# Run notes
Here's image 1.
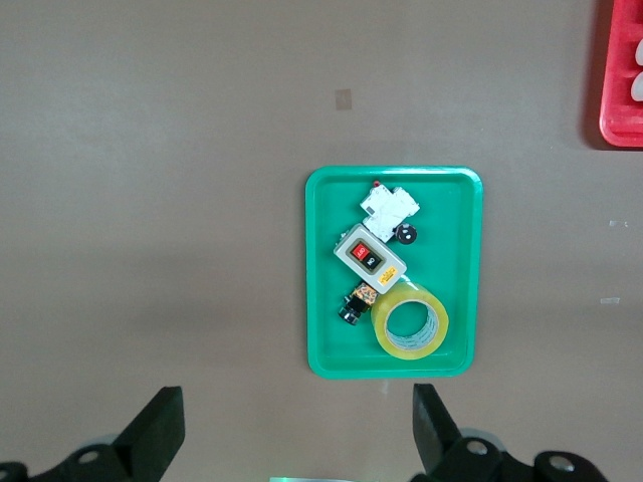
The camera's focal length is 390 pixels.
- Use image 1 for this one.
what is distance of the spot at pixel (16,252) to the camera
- 59.9 centimetres, roughly.
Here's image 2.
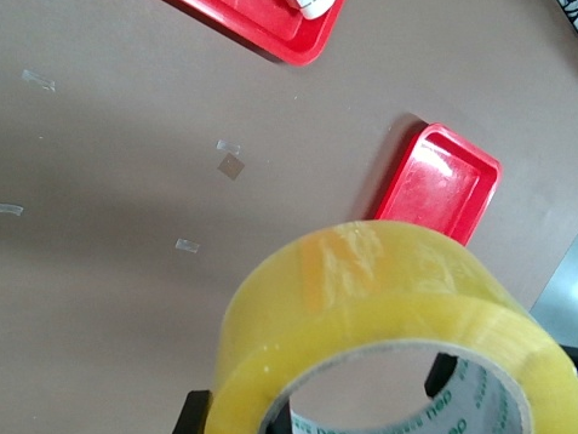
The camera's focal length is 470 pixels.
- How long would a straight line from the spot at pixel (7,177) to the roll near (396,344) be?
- 44.0 centimetres
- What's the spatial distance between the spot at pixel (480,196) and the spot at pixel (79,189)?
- I get 70.7 centimetres.
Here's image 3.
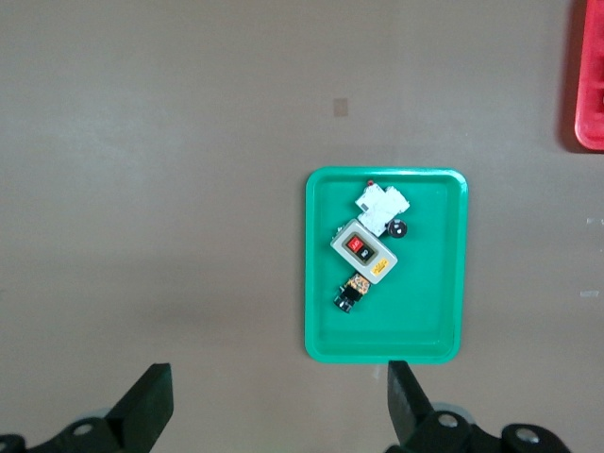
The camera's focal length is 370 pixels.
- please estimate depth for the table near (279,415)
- The depth is 66.0 centimetres.
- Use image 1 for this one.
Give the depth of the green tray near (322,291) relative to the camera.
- That's 61.4 centimetres.
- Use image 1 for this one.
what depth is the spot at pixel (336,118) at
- It's roughly 57.6 centimetres from the lens.
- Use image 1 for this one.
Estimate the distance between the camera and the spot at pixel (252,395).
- 64.6 centimetres, roughly.
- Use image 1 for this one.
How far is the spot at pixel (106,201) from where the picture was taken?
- 58.9 centimetres.
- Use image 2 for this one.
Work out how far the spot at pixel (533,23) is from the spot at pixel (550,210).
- That's roughly 49.5 centimetres.
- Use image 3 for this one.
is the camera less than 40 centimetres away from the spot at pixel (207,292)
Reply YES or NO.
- NO
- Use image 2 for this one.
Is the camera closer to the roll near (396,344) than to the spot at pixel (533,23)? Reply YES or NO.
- YES
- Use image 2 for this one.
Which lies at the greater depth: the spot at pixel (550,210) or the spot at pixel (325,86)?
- The spot at pixel (550,210) lies farther out.
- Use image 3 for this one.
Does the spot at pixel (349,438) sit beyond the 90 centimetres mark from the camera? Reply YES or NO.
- NO
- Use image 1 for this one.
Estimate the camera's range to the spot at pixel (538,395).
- 65.7 centimetres, roughly.
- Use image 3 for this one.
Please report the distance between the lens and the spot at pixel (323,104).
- Somewhere near 59.9 centimetres.
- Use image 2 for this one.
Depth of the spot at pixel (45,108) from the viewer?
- Around 43.6 centimetres.
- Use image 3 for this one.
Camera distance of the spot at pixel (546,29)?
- 58.3 centimetres, roughly.
